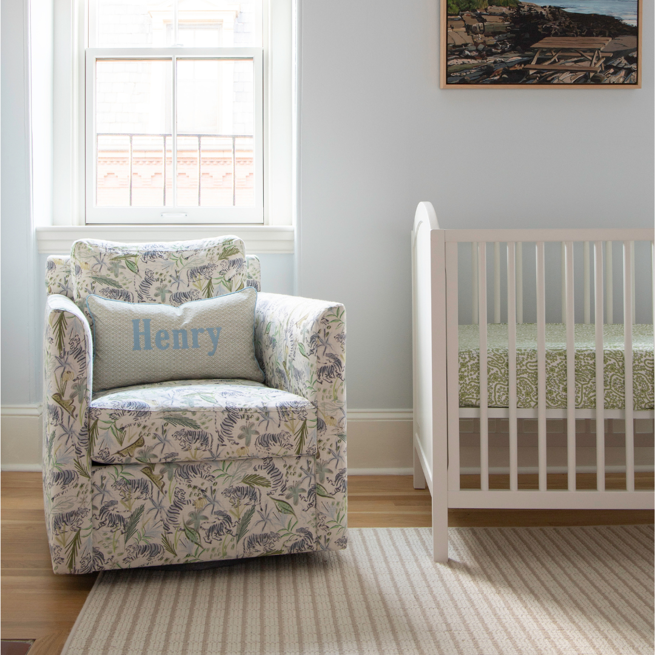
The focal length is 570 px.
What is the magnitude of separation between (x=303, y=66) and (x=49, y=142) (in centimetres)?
107

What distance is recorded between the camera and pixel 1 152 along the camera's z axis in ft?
6.98

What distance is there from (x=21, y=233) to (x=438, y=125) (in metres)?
1.62

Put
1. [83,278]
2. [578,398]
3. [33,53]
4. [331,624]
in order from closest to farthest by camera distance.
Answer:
[331,624] < [578,398] < [83,278] < [33,53]

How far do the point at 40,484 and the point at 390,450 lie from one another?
4.12 feet

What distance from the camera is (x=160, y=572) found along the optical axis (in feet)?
4.44

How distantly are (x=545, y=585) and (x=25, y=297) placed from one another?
6.49ft

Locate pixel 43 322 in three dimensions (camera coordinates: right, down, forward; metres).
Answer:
(-1.09, -0.02, 2.19)

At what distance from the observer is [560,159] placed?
2141 mm

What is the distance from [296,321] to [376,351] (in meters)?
0.77

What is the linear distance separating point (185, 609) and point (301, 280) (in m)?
1.24

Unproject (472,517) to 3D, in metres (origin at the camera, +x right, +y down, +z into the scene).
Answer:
(0.44, 0.57, 1.72)

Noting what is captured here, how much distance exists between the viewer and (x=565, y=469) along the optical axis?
1860mm

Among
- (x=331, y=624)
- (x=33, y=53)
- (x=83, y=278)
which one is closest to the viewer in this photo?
(x=331, y=624)

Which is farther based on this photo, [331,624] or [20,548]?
[20,548]

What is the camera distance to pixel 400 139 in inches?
83.7

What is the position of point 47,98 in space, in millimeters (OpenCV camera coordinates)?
(-1109, -905, 2252)

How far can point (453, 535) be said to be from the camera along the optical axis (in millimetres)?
1579

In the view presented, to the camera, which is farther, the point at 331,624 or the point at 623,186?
the point at 623,186

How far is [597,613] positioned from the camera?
117cm

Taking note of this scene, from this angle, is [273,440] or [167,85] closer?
[273,440]

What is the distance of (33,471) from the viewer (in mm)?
2137

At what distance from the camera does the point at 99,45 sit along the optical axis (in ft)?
7.68
